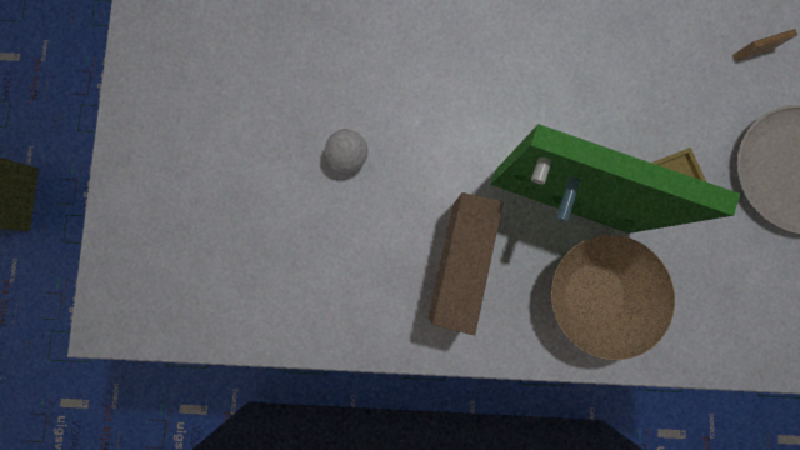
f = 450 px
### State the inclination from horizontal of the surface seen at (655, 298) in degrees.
56°

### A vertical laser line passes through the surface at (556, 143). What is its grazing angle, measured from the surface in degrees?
90°

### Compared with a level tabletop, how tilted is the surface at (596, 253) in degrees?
51°

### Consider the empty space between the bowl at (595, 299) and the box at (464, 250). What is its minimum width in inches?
3 in

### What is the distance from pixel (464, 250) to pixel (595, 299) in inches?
8 in

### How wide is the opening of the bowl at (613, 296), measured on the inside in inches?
6 in

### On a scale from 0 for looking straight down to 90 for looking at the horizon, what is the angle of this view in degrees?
6°

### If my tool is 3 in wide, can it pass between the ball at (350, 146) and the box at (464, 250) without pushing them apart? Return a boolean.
True

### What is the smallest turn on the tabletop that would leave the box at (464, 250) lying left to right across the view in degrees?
77°

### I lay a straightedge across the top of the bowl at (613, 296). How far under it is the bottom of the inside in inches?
2 in

